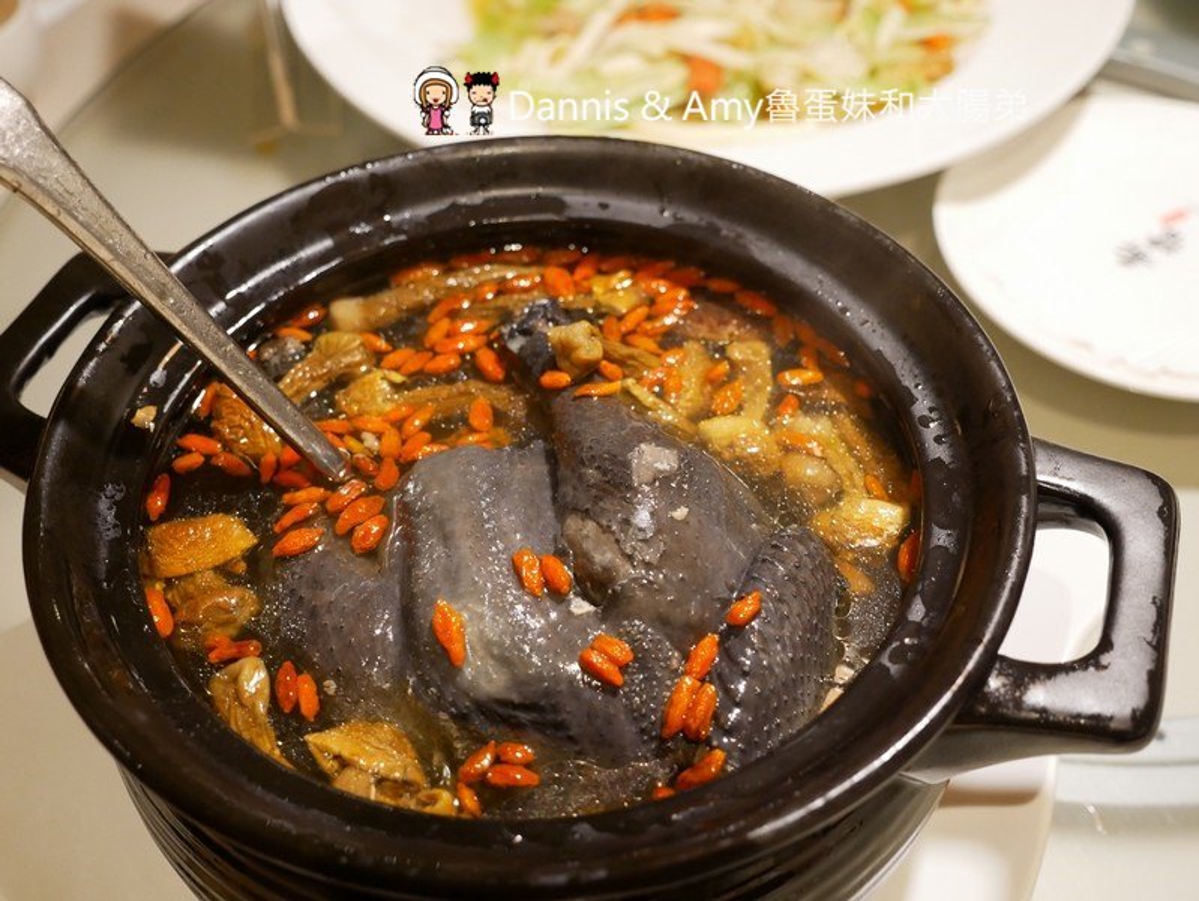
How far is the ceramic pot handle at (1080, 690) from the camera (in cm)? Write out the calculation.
Edge pixels: (1066, 447), (935, 781)
Physical span ≈ 8.2 cm
Span in the image = sqrt((1066 - 935)^2 + (781 - 447)^2) = 359 px
Focal length ≈ 1450 px
Distance from the camera = focal length * physical span / span in the image = 1450 * 8.2 / 359 = 33.1 cm
